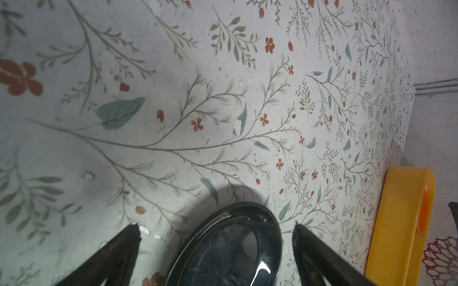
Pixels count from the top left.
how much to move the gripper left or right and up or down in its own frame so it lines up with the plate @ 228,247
Move the gripper 14 mm to the right and 77 mm down.
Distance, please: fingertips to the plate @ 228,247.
The plate @ 228,247 is 88 mm away.
